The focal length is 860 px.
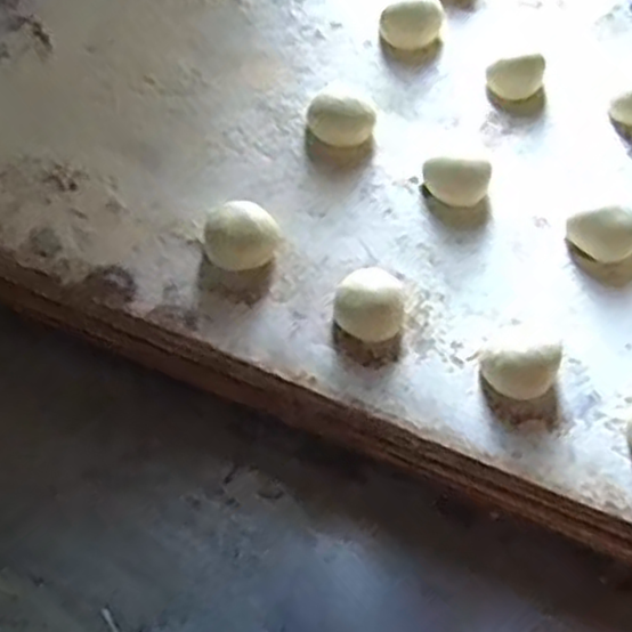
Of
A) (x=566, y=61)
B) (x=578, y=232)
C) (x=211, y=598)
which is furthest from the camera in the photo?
(x=566, y=61)

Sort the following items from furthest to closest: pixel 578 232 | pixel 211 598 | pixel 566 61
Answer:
pixel 566 61
pixel 578 232
pixel 211 598

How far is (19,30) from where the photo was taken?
618mm

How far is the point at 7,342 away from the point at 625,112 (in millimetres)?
436

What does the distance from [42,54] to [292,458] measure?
0.333 meters

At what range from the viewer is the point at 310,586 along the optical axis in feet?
1.594

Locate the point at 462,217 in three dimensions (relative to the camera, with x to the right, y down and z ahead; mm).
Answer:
(92, -61, 546)

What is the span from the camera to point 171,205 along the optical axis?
547 millimetres

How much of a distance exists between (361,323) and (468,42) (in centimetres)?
25.4

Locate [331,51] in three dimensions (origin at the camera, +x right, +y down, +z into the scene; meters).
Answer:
(0.011, -0.187, 0.621)

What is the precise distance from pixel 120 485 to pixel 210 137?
0.235 metres

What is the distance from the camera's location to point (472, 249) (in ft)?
1.768

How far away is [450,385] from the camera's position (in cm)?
49.2

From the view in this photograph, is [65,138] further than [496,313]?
Yes

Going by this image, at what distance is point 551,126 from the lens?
1.933 ft

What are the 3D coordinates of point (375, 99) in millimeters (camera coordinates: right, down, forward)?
(40, -145, 590)

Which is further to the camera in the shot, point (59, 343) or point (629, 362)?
point (59, 343)

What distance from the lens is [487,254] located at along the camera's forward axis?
1.767 ft

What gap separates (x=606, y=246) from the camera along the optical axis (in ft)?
1.731

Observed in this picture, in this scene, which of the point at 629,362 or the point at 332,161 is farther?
the point at 332,161

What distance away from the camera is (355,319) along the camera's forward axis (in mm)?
498

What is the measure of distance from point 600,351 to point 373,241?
0.150 meters

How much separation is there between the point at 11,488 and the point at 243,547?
0.476 feet
